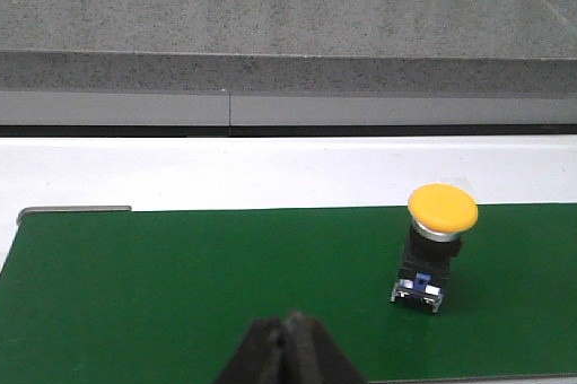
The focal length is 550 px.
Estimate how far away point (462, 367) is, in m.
0.318
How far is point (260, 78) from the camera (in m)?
0.550
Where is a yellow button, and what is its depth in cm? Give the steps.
Pixel: (440, 207)
Opposite edges: (409, 207), (477, 207)
Size in the image = 477 − 409 = 68 px
Physical size ≈ 3.8 cm
Depth = focal length × physical size ÷ size in the image = 550 × 3.8 ÷ 68 = 30.7 cm
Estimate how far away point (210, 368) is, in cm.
31.1
